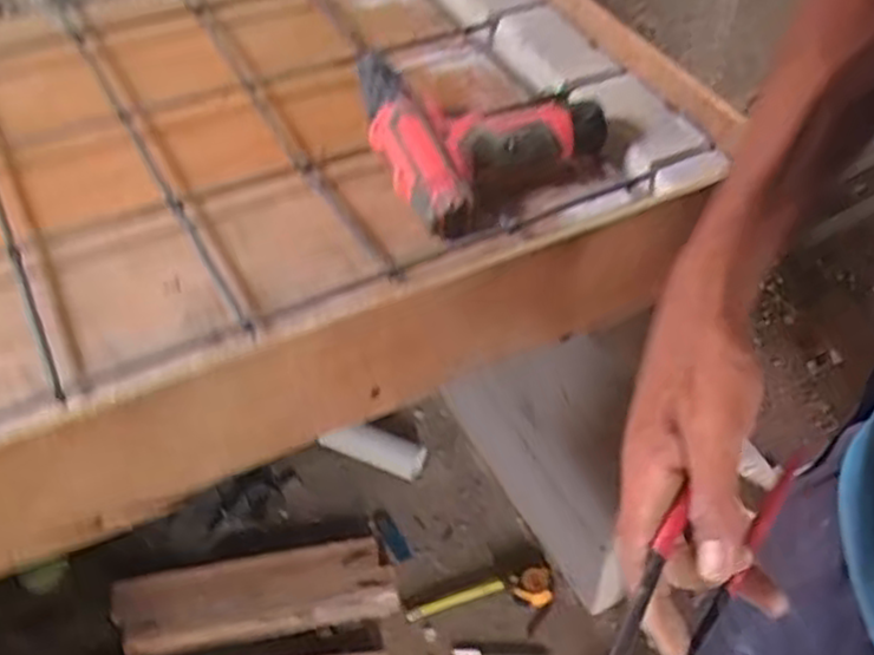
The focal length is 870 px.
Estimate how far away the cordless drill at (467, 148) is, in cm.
74.4
